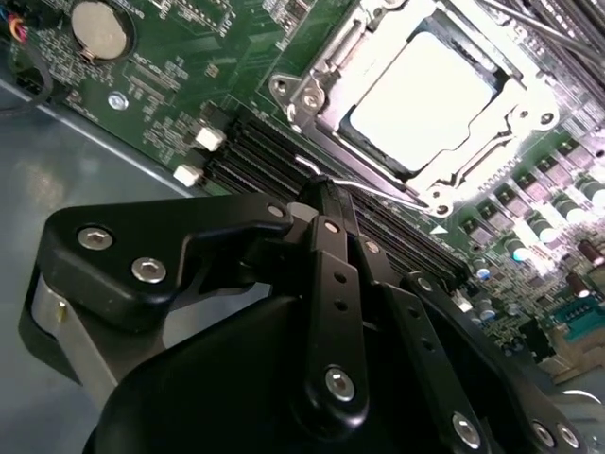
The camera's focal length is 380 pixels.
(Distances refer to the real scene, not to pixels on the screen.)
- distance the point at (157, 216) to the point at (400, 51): 4.2 inches
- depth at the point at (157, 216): 3.4 inches
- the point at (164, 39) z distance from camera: 5.8 inches
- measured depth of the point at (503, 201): 6.8 inches
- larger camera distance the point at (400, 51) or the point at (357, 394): the point at (400, 51)
